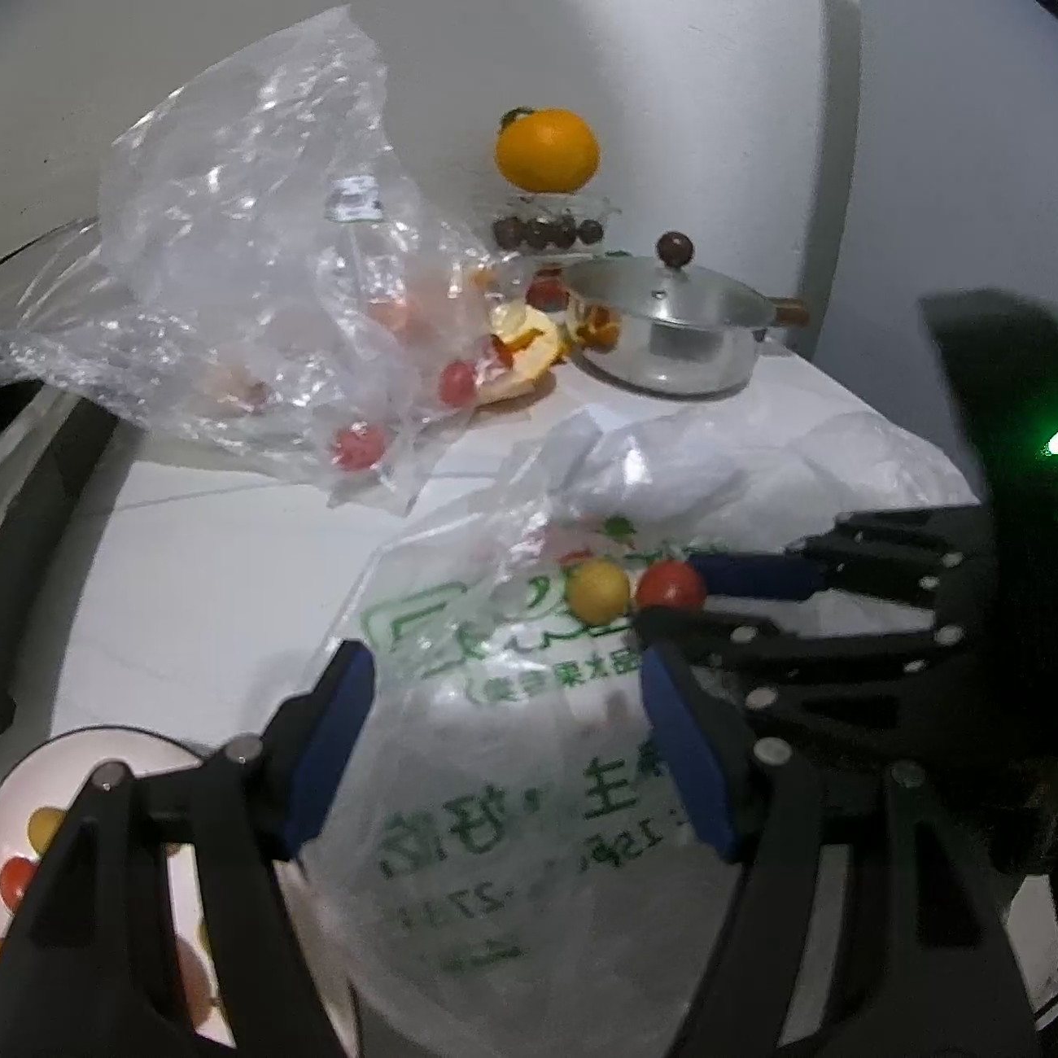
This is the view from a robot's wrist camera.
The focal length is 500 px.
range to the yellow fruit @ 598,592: 0.19 metres
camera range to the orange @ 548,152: 0.35 metres
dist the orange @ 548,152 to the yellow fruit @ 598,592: 0.39 metres
